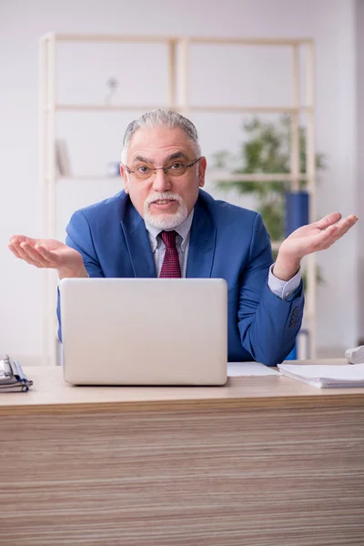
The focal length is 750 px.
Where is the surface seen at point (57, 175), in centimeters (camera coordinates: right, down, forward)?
(-86, -68, 518)

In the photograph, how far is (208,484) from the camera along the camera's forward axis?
143cm

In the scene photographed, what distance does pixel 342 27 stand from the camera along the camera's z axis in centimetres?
643

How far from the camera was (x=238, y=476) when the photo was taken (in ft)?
4.75

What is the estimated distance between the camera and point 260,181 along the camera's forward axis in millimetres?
5898

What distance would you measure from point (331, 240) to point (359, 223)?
4675 millimetres

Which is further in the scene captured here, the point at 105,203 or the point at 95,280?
the point at 105,203

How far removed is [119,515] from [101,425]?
172 millimetres

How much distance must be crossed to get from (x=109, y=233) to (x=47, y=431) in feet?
3.42

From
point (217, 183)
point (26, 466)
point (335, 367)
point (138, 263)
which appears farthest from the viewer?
point (217, 183)

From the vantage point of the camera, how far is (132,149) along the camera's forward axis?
2303mm

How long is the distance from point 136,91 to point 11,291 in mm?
1977

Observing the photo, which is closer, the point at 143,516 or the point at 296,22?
the point at 143,516

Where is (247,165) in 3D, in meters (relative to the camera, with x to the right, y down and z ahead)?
(0.53, -0.88, 6.09)

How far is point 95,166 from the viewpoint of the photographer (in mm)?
6191

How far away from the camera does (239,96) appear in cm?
642

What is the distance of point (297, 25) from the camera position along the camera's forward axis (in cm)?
644

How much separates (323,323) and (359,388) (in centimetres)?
506

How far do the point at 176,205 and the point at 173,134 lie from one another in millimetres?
217

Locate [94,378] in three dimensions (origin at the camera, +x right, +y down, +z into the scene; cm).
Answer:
(-18, 22, 156)

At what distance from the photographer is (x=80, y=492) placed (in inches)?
55.1

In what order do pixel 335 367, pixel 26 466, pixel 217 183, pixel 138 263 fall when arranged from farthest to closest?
pixel 217 183, pixel 138 263, pixel 335 367, pixel 26 466

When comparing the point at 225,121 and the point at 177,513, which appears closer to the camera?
the point at 177,513
